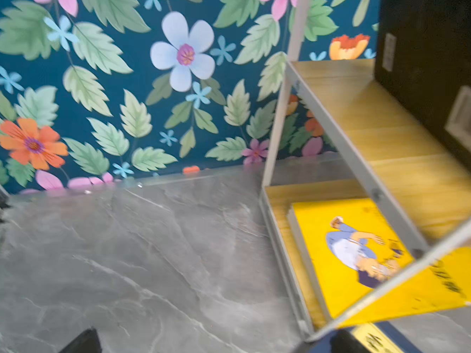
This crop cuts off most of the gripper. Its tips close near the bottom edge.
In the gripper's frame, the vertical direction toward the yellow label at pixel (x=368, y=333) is down.
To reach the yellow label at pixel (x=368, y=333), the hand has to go right.
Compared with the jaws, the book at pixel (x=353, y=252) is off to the right.
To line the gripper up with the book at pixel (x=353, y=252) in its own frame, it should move 0.166 m right and 0.089 m down.
